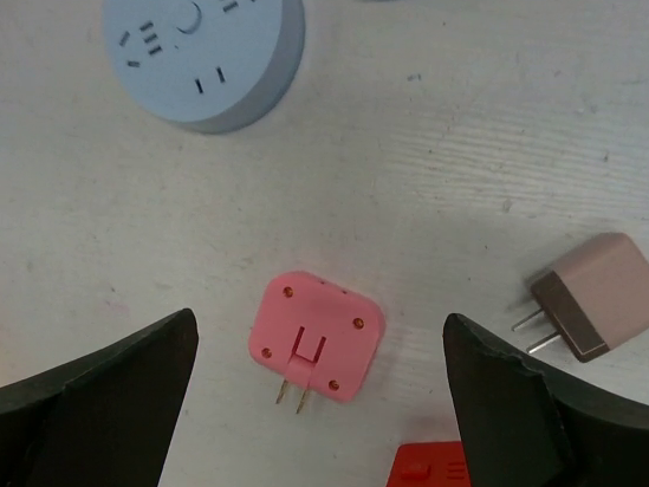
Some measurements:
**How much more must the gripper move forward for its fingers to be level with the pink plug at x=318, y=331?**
0.046 m from the fingertips.

